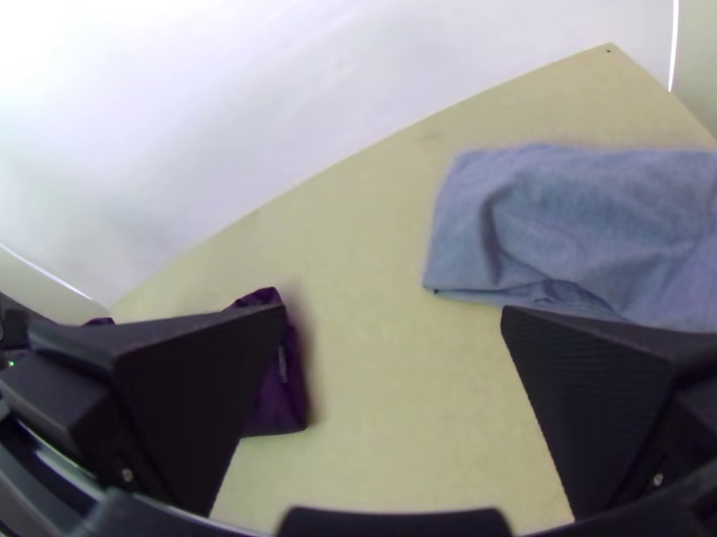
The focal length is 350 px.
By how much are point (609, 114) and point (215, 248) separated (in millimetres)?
609

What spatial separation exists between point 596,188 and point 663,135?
0.503 feet

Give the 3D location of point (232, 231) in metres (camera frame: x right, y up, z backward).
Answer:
(-0.211, 0.056, -0.546)

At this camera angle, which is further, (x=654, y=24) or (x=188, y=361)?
(x=654, y=24)

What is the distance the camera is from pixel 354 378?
1.100ft

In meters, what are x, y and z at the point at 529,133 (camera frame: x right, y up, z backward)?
(0.191, 0.149, -0.330)

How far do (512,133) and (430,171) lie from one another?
0.354ft

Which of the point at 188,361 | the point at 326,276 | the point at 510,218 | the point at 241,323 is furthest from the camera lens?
the point at 326,276

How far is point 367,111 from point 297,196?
0.635 feet

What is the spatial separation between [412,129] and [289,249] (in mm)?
229

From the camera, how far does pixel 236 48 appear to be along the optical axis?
0.408 m

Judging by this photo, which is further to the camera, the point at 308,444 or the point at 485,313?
the point at 308,444

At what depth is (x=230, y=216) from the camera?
0.718 meters

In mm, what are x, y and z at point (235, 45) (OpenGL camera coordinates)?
(-191, 315, -403)

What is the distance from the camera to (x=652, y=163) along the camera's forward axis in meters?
0.198

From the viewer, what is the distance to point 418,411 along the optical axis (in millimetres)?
290

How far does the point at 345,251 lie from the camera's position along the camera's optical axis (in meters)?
0.403

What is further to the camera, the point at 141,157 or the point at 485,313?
the point at 141,157

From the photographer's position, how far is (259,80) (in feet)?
1.514

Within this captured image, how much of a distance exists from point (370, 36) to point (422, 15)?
0.275 ft

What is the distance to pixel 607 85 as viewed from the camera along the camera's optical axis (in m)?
0.292

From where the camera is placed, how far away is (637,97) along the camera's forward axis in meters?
0.264

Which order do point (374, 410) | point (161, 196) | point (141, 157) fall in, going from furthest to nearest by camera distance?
point (161, 196) → point (141, 157) → point (374, 410)
